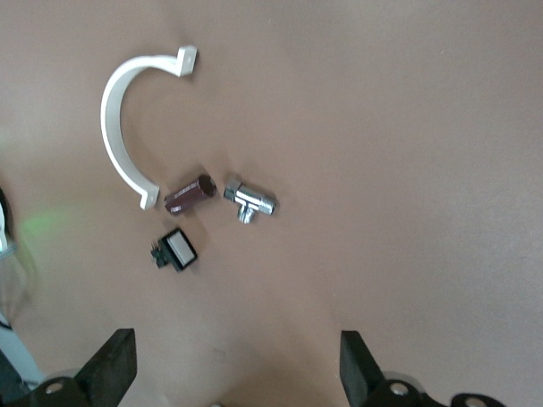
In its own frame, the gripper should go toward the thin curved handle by 7.0 cm left and 19.9 cm up.
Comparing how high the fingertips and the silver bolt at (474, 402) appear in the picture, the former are higher.
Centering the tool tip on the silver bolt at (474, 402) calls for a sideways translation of 7.1 cm right.
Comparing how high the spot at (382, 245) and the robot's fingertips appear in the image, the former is higher.
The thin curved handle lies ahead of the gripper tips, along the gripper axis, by 20.3 cm.
